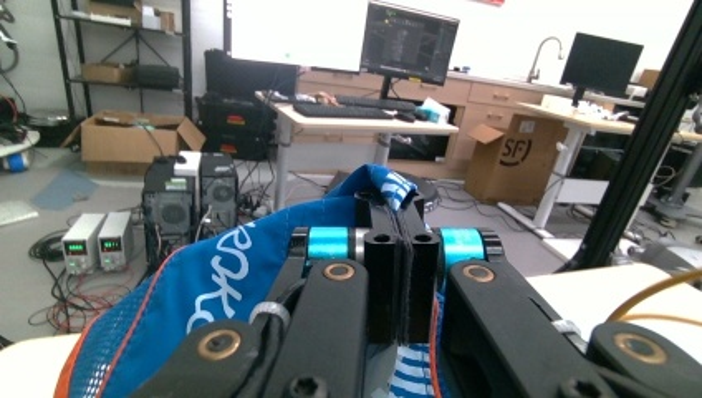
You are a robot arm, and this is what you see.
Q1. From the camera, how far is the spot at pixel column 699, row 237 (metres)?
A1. approx. 2.523 m

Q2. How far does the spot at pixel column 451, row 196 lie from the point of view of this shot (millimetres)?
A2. approx. 2587 mm

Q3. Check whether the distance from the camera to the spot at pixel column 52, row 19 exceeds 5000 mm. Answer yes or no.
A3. no

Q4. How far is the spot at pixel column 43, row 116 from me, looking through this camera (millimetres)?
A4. approx. 2312 mm

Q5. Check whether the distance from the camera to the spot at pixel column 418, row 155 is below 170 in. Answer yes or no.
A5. yes

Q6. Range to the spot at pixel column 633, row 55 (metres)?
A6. approx. 2.585 m

